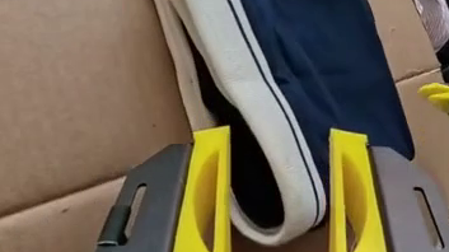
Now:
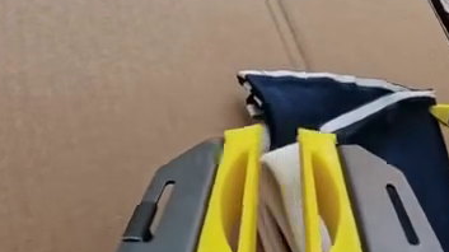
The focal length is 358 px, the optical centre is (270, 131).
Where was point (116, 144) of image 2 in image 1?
out of view
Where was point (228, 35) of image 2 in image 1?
out of view
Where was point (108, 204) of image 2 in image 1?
out of view
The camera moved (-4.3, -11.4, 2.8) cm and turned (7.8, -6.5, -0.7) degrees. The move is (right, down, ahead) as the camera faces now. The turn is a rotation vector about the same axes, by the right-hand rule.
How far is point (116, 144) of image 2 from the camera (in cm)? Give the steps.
In image 1: out of view, so can't triangulate
Depth by eye ≈ 20.1 cm
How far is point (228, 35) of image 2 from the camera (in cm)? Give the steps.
In image 1: out of view, so can't triangulate
Depth by eye ≈ 30.5 cm
